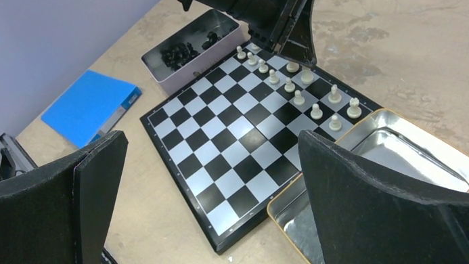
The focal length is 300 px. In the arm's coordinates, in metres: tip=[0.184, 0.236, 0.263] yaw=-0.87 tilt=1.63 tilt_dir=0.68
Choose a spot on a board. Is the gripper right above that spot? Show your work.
Board: at (224, 128)
Where the gripper would land: (293, 263)
Error right in the picture ≈ -0.070 m
Error up in the picture ≈ 0.191 m
Picture right, in the arm's axes = (cos(yaw), sin(yaw)) = (cos(-0.87), sin(-0.87)) = (0.645, -0.764)
Picture up, in the arm's axes = (-sin(yaw), cos(yaw)) = (0.764, 0.645)
Move = error right * picture right + error up * picture up = -0.070 * (0.645, -0.764) + 0.191 * (0.764, 0.645) = (0.101, 0.177) m
Target = tip + move = (0.184, 0.236) + (0.101, 0.177) = (0.285, 0.413) m
Length of the move = sqrt(0.101^2 + 0.177^2) = 0.204 m
Lined up (within 0.02 m)? 0.204 >= 0.02, so no
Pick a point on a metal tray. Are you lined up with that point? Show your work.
Metal tray: at (385, 139)
Where the gripper would land: (293, 263)
Error right in the picture ≈ 0.139 m
Error up in the picture ≈ 0.129 m
Picture right, in the arm's axes = (cos(yaw), sin(yaw)) = (cos(-0.87), sin(-0.87)) = (0.645, -0.764)
Picture up, in the arm's axes = (-sin(yaw), cos(yaw)) = (0.764, 0.645)
Move = error right * picture right + error up * picture up = 0.139 * (0.645, -0.764) + 0.129 * (0.764, 0.645) = (0.188, -0.023) m
Target = tip + move = (0.184, 0.236) + (0.188, -0.023) = (0.372, 0.213) m
Length of the move = sqrt(0.188^2 + (-0.023)^2) = 0.189 m
Lined up (within 0.02 m)? 0.189 >= 0.02, so no
